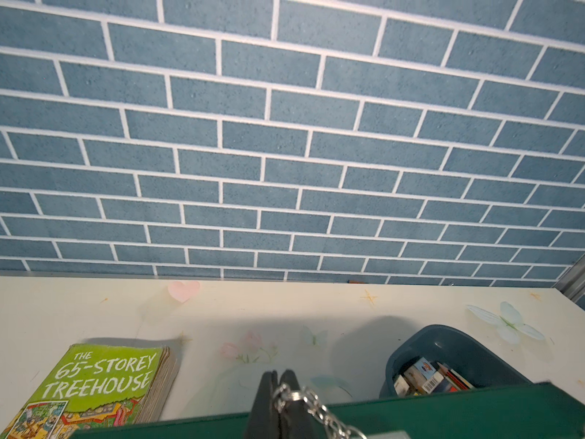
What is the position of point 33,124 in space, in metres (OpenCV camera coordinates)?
(-0.308, -0.106, 0.281)

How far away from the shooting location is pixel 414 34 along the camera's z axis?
0.317 m

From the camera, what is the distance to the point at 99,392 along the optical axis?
235mm

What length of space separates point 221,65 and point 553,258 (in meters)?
0.725

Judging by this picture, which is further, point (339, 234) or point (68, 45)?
point (339, 234)

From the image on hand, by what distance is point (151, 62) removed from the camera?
27.4 centimetres

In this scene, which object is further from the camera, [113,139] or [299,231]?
[299,231]

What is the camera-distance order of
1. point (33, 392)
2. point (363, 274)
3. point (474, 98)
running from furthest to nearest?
1. point (363, 274)
2. point (474, 98)
3. point (33, 392)

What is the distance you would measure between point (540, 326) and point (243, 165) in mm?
597

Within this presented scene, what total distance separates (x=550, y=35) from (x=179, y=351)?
0.605m

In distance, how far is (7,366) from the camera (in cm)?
26.4

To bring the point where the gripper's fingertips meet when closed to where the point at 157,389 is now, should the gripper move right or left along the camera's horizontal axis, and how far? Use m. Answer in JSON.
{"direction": "left", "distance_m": 0.143}

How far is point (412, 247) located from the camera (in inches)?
19.41

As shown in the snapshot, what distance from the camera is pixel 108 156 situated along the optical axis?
311 mm

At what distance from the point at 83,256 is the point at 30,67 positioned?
247mm

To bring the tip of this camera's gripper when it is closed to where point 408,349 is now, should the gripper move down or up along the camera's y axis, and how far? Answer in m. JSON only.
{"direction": "down", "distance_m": 0.105}

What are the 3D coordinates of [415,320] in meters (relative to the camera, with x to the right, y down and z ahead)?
(0.212, 0.164, 0.427)

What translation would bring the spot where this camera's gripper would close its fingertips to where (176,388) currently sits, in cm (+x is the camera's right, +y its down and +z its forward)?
(-13.4, 13.3, 18.4)

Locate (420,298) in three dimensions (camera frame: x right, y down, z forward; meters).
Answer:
(0.244, 0.143, 0.476)

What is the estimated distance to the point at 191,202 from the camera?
36.2 centimetres

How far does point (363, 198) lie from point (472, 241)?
0.854 ft

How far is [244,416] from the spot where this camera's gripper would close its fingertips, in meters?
0.035

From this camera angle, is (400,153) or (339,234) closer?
(400,153)

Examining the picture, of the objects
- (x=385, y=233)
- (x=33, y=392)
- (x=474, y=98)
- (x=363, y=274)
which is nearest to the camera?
(x=33, y=392)

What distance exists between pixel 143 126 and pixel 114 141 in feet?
0.141

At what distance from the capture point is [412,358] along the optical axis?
329mm

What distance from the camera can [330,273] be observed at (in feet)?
1.607
